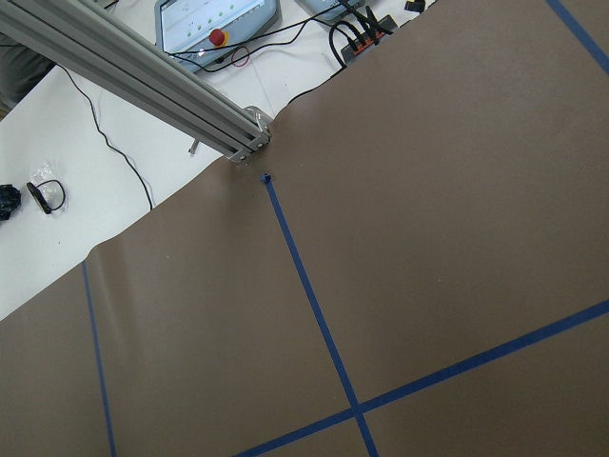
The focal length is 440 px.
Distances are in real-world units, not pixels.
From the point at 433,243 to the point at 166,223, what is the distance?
0.42 metres

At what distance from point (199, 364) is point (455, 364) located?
34.7cm

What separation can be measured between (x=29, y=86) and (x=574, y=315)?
1437 mm

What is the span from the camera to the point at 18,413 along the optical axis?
0.79m

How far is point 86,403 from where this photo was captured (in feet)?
2.33

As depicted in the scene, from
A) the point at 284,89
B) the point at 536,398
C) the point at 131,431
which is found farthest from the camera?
the point at 284,89

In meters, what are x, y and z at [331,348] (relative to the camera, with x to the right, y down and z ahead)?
(0.031, 0.145, 0.523)

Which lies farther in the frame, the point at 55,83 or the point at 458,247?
the point at 55,83

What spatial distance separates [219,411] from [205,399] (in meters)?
0.03

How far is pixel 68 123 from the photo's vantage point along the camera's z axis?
1106mm

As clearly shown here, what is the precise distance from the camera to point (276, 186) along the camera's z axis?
0.61 meters

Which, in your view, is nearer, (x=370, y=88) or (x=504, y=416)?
(x=504, y=416)

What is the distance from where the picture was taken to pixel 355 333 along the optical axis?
512 mm

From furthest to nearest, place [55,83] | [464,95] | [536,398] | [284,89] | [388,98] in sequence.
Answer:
[55,83]
[284,89]
[388,98]
[464,95]
[536,398]

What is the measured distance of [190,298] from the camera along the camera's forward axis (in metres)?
0.65

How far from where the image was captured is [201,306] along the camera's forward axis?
635 mm

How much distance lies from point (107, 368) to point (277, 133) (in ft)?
1.51

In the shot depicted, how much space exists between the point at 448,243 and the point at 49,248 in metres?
0.94

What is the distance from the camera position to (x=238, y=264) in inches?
24.31

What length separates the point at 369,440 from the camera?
1.571 ft

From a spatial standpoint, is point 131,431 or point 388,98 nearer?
point 388,98

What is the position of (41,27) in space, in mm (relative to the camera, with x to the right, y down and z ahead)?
(-229, -174, 380)

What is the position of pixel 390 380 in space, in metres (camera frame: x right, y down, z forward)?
(0.093, 0.168, 0.481)
